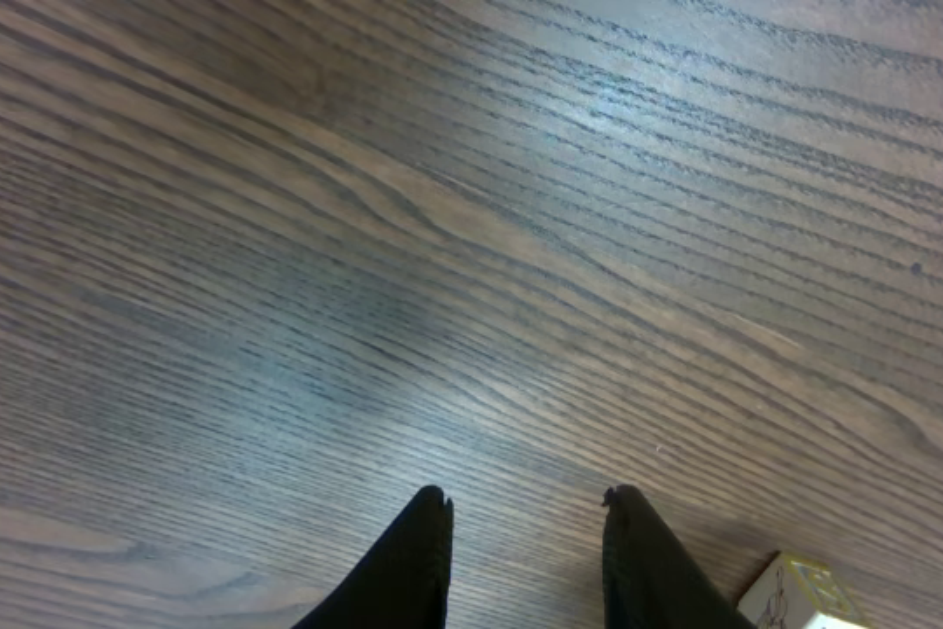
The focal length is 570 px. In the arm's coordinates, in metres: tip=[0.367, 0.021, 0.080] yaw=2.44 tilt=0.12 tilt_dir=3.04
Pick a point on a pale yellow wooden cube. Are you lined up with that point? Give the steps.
Pale yellow wooden cube: at (795, 600)
Spot straight below the gripper: (490, 317)
Error right in the picture ≈ 0.113 m
Error up in the picture ≈ -0.111 m
Picture right, in the arm's axes = (cos(yaw), sin(yaw)) = (cos(2.44), sin(2.44)) = (-0.764, 0.645)
Picture up, in the arm's axes = (-sin(yaw), cos(yaw)) = (-0.645, -0.764)
Move = error right × picture right + error up × picture up = 0.113 × (-0.764, 0.645) + (-0.111) × (-0.645, -0.764) = (-0.015, 0.158) m
Goal = tip + move = (0.367, 0.021) + (-0.015, 0.158) = (0.352, 0.179) m
Length of the move = √((-0.015)² + 0.158²) = 0.159 m
Lined up (within 0.02 m)? 0.159 ≥ 0.02, so no
